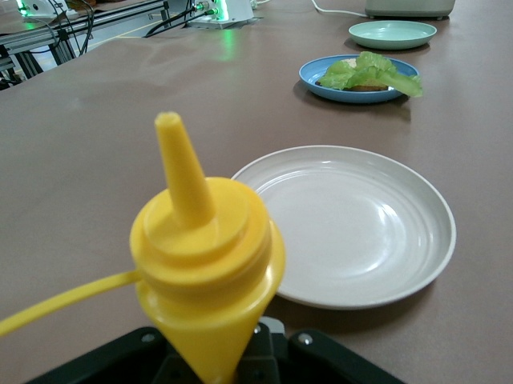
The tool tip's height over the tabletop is 0.060 metres.
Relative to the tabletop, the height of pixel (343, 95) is 0.020 metres.
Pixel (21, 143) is 0.000 metres above the tabletop.
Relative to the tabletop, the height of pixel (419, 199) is 0.017 metres.
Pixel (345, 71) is 0.036 metres above the tabletop.
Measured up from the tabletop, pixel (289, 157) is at 0.022 metres.
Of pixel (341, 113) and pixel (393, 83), pixel (341, 113) is lower.
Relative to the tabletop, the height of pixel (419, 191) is 0.020 metres.
